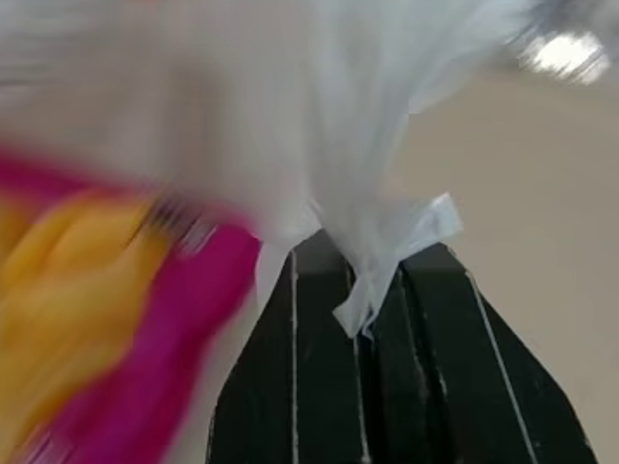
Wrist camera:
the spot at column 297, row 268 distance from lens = 7.4 cm
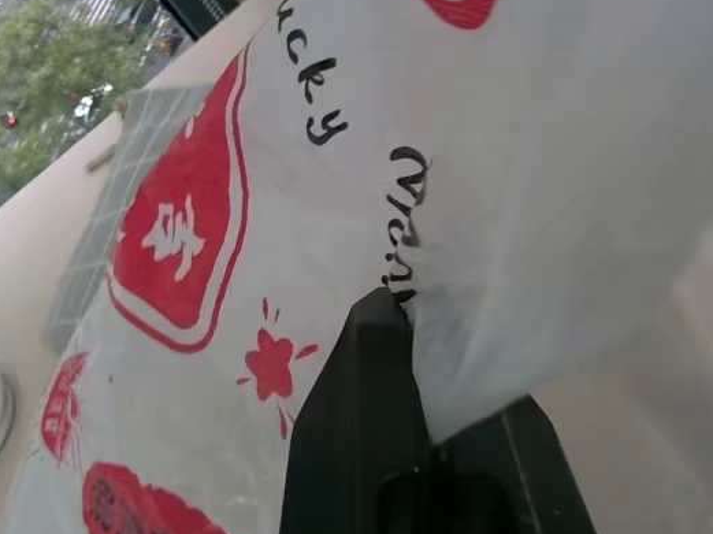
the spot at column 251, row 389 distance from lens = 12.0 cm
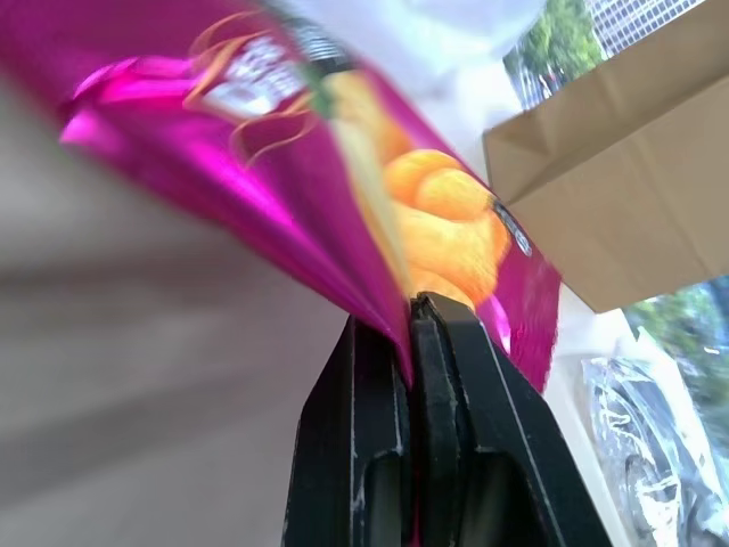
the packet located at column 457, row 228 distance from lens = 12.2 cm
